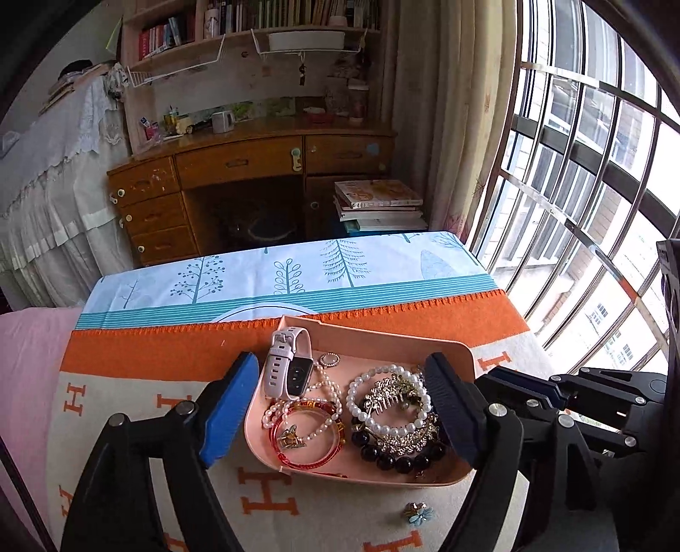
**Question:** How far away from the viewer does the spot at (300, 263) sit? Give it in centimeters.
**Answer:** 36.5 cm

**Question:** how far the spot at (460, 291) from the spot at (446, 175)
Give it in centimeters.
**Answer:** 41.1 cm

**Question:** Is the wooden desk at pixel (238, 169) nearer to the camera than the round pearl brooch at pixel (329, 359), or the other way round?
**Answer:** the round pearl brooch

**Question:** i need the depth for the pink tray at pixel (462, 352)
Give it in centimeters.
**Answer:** 21.6 cm

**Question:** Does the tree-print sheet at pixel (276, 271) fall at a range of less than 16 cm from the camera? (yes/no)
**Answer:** no

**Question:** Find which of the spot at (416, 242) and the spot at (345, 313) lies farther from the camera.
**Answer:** the spot at (416, 242)

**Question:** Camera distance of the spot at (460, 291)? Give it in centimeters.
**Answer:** 33.3 cm

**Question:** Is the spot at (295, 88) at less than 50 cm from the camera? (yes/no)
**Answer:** no

